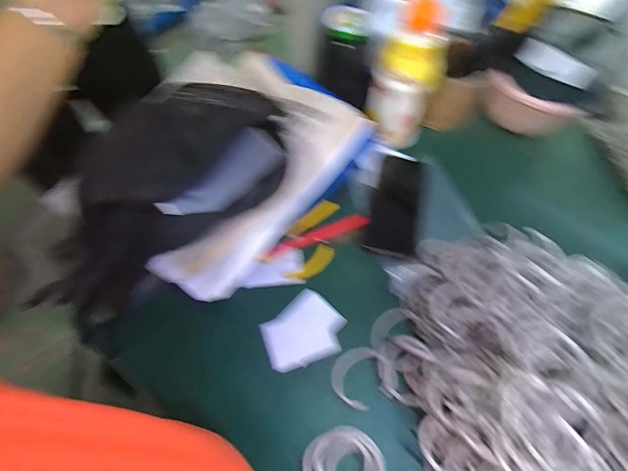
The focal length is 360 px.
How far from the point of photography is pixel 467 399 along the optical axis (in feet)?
1.094

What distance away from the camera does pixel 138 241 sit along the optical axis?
371 millimetres

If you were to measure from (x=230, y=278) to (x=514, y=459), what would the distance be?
298mm

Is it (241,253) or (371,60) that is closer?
(241,253)

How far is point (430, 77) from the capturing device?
1.511 ft

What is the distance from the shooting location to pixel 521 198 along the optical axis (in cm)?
63.5

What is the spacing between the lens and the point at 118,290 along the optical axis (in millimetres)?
391

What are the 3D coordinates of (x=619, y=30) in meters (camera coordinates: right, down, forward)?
(0.410, -0.275, 0.481)

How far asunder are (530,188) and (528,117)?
0.157 metres

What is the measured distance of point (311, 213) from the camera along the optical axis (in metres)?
0.496

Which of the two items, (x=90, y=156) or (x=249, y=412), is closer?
(x=90, y=156)

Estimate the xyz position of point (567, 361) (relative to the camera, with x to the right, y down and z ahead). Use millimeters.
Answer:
(227, 113, 321)

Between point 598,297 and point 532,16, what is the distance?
0.366 meters

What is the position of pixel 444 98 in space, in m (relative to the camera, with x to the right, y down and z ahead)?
(0.188, -0.198, 0.516)

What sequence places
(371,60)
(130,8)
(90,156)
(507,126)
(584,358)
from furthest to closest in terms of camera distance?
(130,8) → (507,126) → (371,60) → (90,156) → (584,358)

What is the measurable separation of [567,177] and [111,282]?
27.33 inches

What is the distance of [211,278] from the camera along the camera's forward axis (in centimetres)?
36.2

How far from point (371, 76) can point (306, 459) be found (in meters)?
0.459

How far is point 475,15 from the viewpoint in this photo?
558 millimetres

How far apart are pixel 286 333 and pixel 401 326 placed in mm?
138

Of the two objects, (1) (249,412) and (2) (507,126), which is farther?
(2) (507,126)

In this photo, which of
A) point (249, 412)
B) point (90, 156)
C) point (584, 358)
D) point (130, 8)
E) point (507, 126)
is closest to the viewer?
point (584, 358)

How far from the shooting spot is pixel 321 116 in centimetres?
45.2
